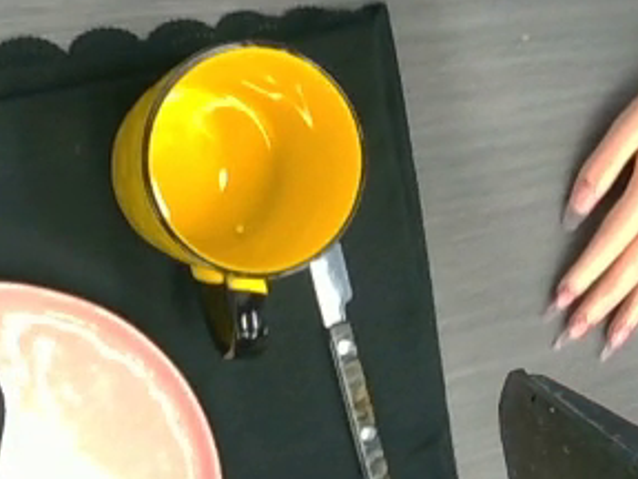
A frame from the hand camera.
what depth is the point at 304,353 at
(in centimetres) 42.2cm, roughly.
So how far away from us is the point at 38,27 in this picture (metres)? 0.377m, roughly.
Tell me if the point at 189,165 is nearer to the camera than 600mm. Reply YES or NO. YES
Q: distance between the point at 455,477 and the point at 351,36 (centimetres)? Best guess: 23.5cm.
